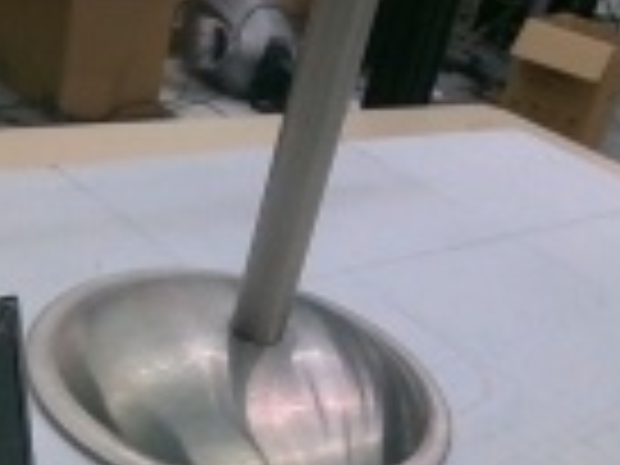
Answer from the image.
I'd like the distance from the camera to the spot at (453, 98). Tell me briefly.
Approximately 3.45 m.

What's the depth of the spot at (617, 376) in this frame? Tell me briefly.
About 0.42 m from the camera.

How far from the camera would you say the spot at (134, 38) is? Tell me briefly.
I'd estimate 2.37 m.

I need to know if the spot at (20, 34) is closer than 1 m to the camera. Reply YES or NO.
NO

